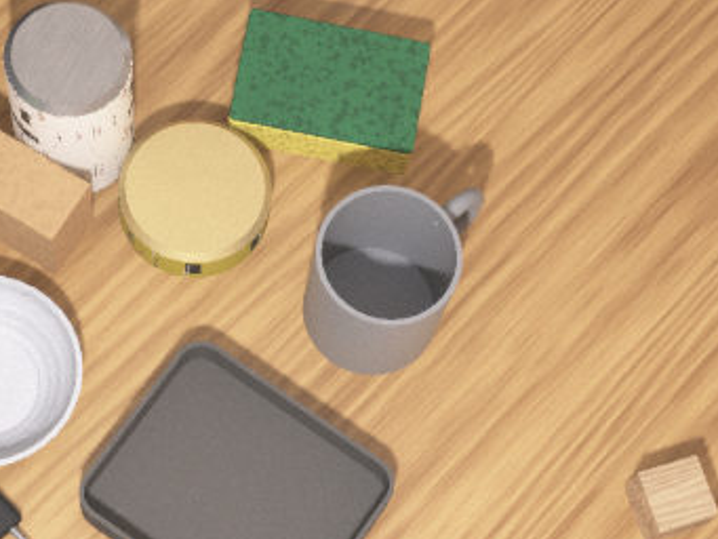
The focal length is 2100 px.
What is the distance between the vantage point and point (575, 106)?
124.0cm

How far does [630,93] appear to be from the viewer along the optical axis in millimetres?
1246

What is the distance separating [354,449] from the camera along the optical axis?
1.135m

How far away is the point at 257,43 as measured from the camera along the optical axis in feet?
3.906

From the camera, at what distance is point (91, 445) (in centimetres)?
114.6
